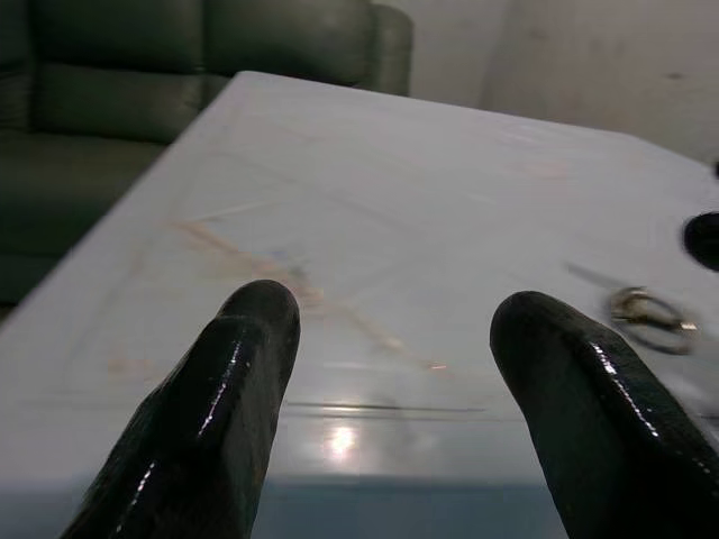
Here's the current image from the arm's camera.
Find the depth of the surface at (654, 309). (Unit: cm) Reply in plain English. The estimated depth of the surface at (654, 309) from the camera is 27.5 cm.
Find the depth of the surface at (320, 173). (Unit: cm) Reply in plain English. The estimated depth of the surface at (320, 173) from the camera is 40.1 cm.
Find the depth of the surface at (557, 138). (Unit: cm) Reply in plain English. The estimated depth of the surface at (557, 138) from the camera is 72.7 cm.
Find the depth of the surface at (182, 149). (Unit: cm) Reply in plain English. The estimated depth of the surface at (182, 149) from the camera is 39.8 cm.
